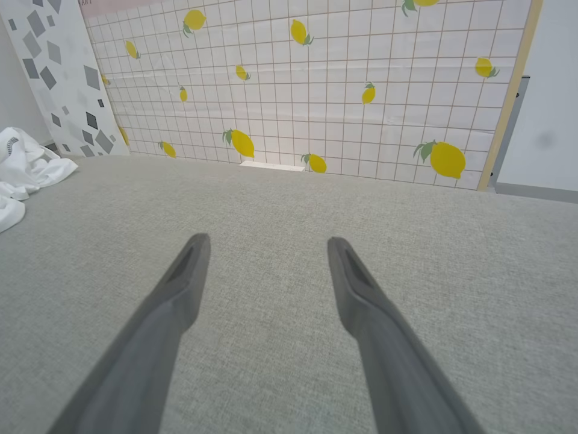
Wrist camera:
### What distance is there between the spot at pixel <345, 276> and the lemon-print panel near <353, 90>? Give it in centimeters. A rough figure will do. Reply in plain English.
They're about 76 centimetres apart.

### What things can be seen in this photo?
There are two gripper fingers, a grey surface, some crumpled white material, a panel printed with lemons, another with grey shapes, and pale walls.

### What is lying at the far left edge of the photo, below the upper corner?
It is a piece of crumpled white material that looks like cloth or thin plastic.

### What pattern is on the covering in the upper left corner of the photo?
It has scattered grey four-sided shapes, like tilted squares or diamonds, on a white background.

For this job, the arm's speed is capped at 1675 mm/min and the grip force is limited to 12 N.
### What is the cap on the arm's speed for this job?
The arm's speed is capped at 1675 mm/min.

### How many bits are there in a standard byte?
Eight bits

